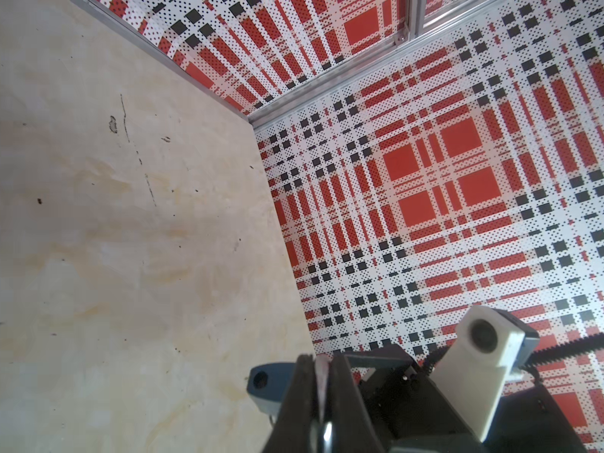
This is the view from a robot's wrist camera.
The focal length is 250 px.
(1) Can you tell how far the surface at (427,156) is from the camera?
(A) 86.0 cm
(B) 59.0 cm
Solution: (B) 59.0 cm
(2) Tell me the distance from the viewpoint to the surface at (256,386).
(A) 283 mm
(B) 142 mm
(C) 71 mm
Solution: (B) 142 mm
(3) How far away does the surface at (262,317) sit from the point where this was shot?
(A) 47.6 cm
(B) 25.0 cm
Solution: (A) 47.6 cm
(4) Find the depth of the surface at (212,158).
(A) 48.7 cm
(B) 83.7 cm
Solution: (A) 48.7 cm
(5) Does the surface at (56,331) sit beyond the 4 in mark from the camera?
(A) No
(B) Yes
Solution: (B) Yes
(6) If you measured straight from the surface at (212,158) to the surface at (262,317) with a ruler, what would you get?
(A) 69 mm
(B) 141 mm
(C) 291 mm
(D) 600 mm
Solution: (C) 291 mm
